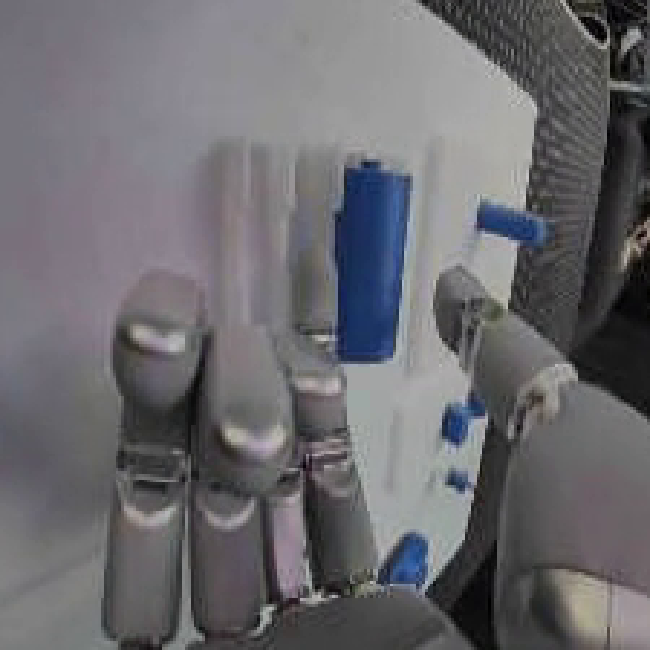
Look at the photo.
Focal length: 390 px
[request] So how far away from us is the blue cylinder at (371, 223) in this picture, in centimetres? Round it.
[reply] 13 cm
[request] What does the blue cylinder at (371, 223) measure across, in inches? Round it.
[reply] 1 in
